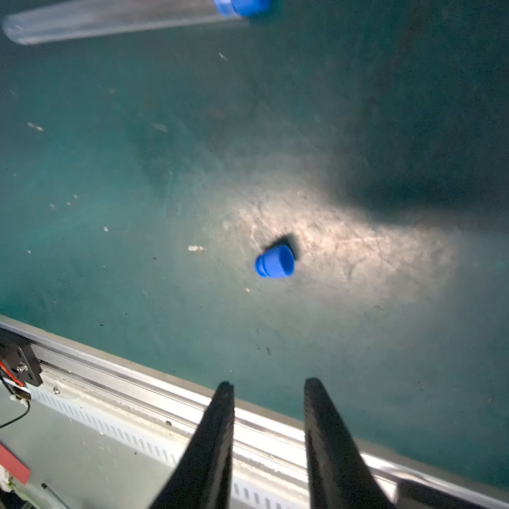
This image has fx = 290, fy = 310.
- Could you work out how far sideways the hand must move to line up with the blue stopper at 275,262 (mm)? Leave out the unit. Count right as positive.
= +6
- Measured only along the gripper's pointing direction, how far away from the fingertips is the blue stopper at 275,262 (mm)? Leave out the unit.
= 70
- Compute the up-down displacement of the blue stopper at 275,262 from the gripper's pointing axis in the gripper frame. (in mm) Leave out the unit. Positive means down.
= -8
